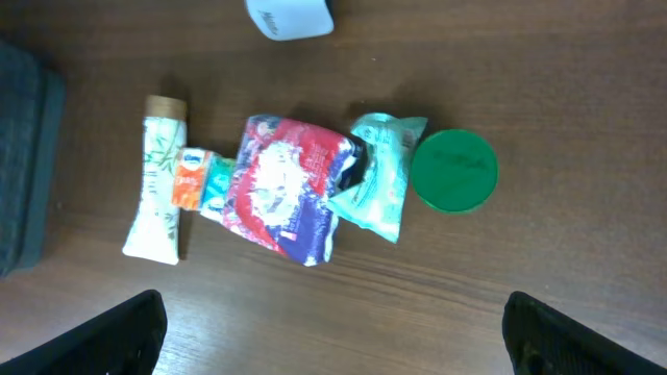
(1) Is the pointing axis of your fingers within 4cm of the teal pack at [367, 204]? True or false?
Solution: False.
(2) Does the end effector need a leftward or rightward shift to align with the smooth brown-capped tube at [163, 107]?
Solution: left
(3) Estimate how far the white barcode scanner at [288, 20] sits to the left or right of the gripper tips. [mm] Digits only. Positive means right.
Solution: -51
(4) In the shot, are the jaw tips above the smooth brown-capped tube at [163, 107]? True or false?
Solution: False.
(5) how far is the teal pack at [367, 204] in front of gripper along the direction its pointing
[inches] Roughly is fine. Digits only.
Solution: 9
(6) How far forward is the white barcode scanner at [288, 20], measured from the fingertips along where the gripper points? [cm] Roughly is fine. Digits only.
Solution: 35
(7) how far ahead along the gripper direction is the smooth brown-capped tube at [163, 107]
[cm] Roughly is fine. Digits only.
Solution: 34
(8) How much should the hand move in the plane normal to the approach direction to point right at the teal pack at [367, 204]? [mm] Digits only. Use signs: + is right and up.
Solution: 34, -80
